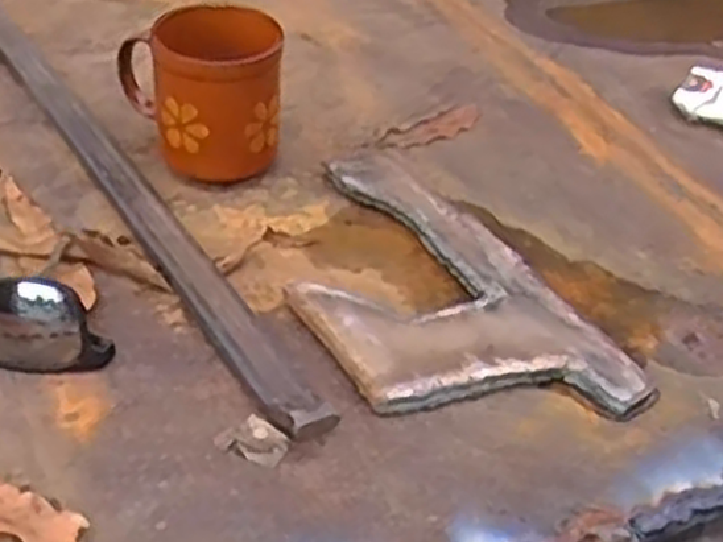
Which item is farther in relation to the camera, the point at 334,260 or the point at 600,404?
the point at 334,260

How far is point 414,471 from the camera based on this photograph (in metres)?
0.438

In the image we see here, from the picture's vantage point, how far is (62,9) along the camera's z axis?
0.824 meters

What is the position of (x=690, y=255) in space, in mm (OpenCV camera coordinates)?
(195, -9, 599)

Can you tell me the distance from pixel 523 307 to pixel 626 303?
0.214ft

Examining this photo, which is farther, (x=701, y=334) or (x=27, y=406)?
(x=701, y=334)

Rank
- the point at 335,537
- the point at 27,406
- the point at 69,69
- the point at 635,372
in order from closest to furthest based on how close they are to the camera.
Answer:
the point at 335,537, the point at 27,406, the point at 635,372, the point at 69,69

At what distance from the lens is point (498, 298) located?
53.5cm

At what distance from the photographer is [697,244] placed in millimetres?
608

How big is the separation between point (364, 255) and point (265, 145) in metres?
0.095

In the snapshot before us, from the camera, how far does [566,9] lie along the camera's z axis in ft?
3.062

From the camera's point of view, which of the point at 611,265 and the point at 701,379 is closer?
the point at 701,379

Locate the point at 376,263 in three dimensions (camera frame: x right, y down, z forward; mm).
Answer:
(8, -4, 564)

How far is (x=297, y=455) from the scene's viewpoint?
0.433 meters

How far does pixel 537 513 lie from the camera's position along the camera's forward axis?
1.392 ft

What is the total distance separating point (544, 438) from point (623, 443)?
37 mm

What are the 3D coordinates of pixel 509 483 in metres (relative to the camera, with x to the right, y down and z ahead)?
(0.064, 0.092, 0.436)

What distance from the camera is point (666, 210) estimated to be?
0.635m

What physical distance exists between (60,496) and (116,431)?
0.041 meters

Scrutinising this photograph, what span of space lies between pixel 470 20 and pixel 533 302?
0.388 m

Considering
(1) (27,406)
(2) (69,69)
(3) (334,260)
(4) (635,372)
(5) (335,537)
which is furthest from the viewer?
(2) (69,69)

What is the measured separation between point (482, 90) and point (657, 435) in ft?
1.148

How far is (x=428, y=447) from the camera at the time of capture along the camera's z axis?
0.448 metres
